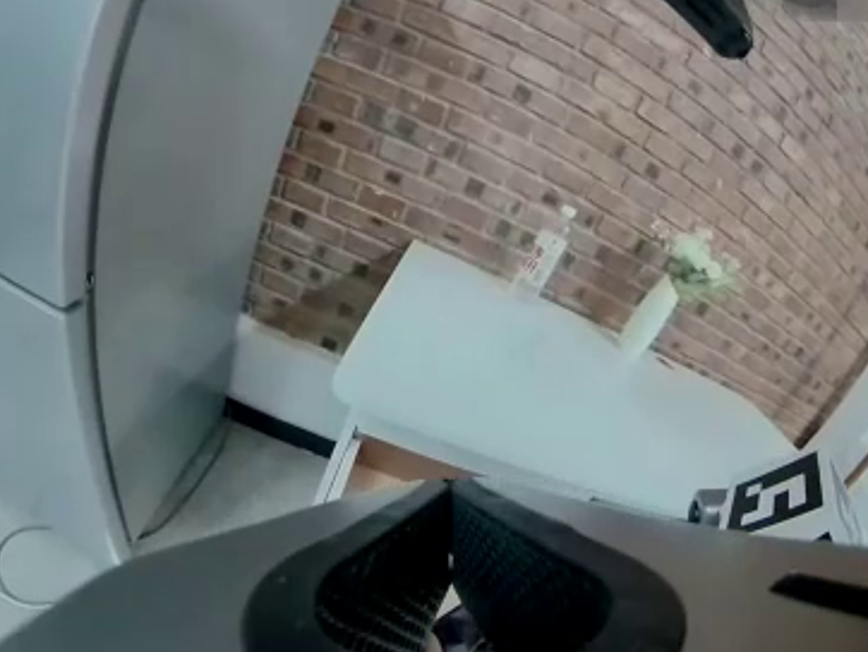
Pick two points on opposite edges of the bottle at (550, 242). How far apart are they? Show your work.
True span ~ 21.1 cm
Opposite edges: (522, 296), (569, 207)
Span in the image = sqrt((569 - 522)**2 + (296 - 207)**2) = 101 px
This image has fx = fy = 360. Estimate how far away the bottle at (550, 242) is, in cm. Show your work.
Distance from the camera = focal length * true span / span in the image = 360 * 21.1 / 101 = 75.2 cm
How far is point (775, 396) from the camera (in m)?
1.036
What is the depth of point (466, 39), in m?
0.673
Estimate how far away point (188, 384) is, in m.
0.677
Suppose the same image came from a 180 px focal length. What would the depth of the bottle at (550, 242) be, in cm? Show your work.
Distance from the camera = focal length * true span / span in the image = 180 * 21.1 / 101 = 37.6 cm
